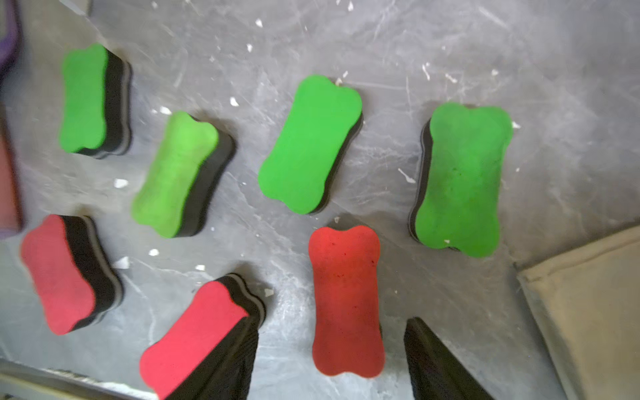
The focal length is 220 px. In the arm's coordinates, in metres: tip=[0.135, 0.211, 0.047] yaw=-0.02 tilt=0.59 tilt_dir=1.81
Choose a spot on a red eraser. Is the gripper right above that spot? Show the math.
Red eraser: at (343, 253)
Going straight down, the gripper lands at: (335, 310)
Offset right in the image ~ 0.004 m
Offset up in the image ~ 0.028 m
Image right, in the arm's axes = (cos(yaw), sin(yaw)) = (cos(-0.02), sin(-0.02)) = (1.000, -0.020)
Image up, in the arm's axes = (-sin(yaw), cos(yaw)) = (0.020, 1.000)
Move = offset right * image right + offset up * image up = 0.004 * (1.000, -0.020) + 0.028 * (0.020, 1.000) = (0.005, 0.028) m
Goal = tip + move = (0.135, 0.211) + (0.005, 0.028) = (0.140, 0.239) m
Distance to move = sqrt(0.005**2 + 0.028**2) = 0.028 m
Lined up (within 0.02 m)? 0.028 >= 0.02, so no
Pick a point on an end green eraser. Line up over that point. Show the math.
End green eraser: at (196, 150)
Going straight down, the gripper lands at: (335, 310)
Offset right in the image ~ -0.084 m
Offset up in the image ~ 0.082 m
Image right, in the arm's axes = (cos(yaw), sin(yaw)) = (cos(-0.02), sin(-0.02)) = (1.000, -0.020)
Image up, in the arm's axes = (-sin(yaw), cos(yaw)) = (0.020, 1.000)
Move = offset right * image right + offset up * image up = -0.084 * (1.000, -0.020) + 0.082 * (0.020, 1.000) = (-0.082, 0.084) m
Goal = tip + move = (0.135, 0.211) + (-0.082, 0.084) = (0.053, 0.295) m
Distance to move = sqrt((-0.082)**2 + 0.084**2) = 0.117 m
Lined up before moving (within 0.02 m)? 0.117 >= 0.02, so no
